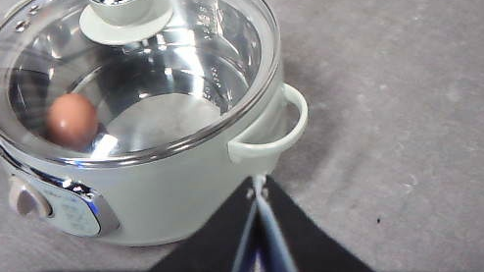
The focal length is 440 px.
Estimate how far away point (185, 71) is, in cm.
46.8
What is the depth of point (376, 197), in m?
0.41
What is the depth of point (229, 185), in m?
0.34
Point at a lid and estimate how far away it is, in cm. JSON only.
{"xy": [131, 61], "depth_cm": 45.1}
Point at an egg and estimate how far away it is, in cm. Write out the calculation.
Position in the image: (71, 117)
Opposite edges: (49, 109), (96, 133)
Size in pixels = sqrt((96 - 49)**2 + (133 - 109)**2) = 53 px
True size ~ 4.4 cm
Distance = focal length * true size / size in pixels = 440 * 4.4 / 53 = 36.5 cm
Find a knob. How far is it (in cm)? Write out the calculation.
Position in the image: (25, 198)
Opposite edges: (9, 186), (43, 216)
Size in pixels = sqrt((43 - 9)**2 + (216 - 186)**2) = 45 px
True size ~ 3.3 cm
Distance = focal length * true size / size in pixels = 440 * 3.3 / 45 = 32.3 cm
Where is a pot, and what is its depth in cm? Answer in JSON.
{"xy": [163, 51], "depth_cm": 45.2}
